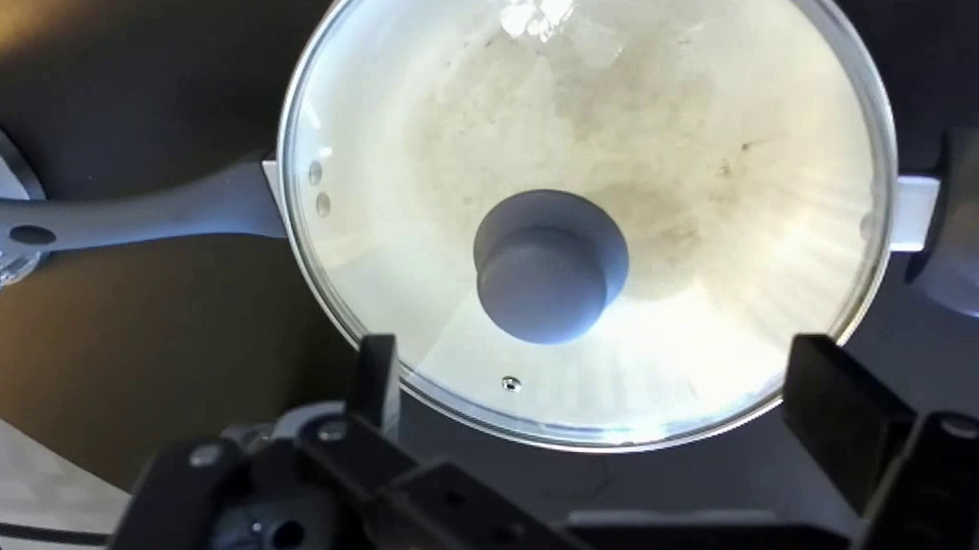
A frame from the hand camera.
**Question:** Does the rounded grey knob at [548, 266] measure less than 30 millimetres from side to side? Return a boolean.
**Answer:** false

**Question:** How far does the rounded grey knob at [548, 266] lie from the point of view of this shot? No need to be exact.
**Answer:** 11 inches.

